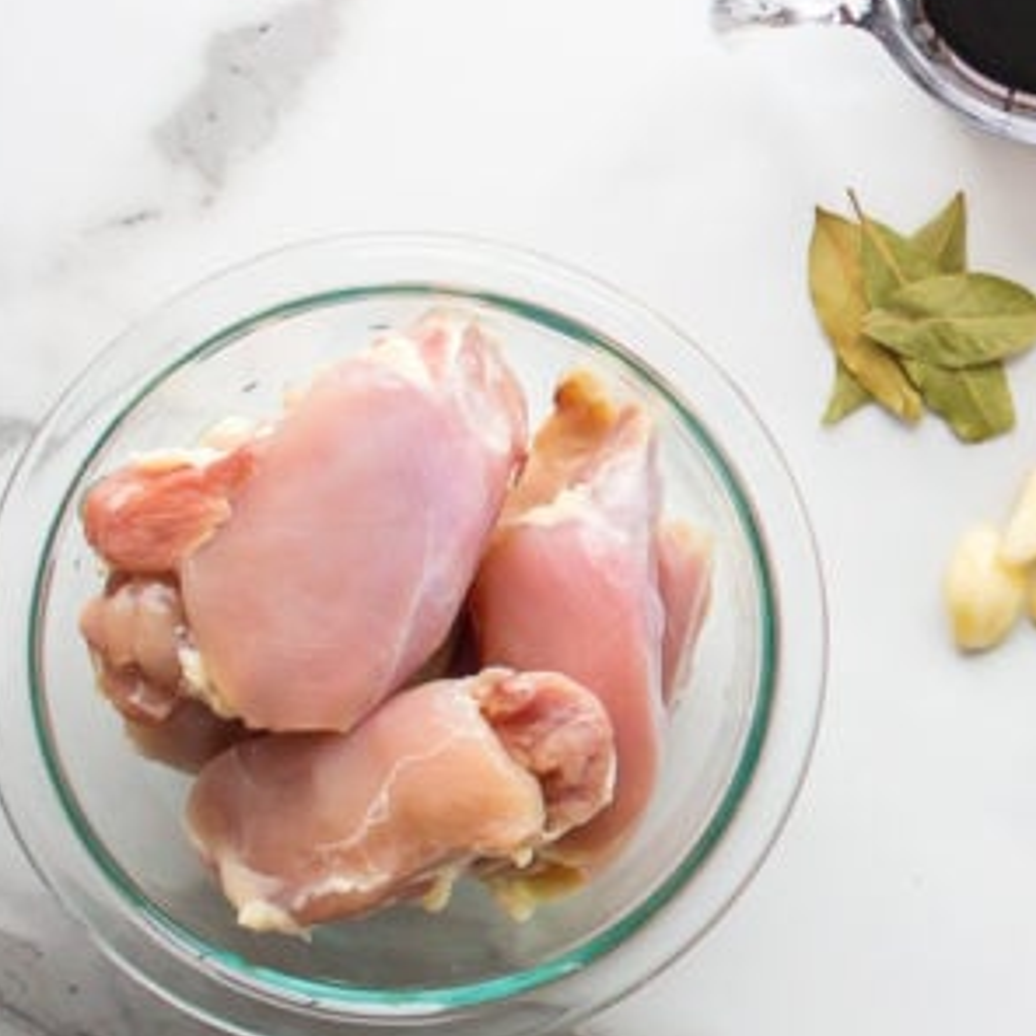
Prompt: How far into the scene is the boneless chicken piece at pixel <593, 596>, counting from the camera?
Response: roughly 795 millimetres

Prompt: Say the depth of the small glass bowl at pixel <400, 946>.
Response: roughly 857 millimetres

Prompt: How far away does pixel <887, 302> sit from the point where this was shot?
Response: roughly 910 millimetres

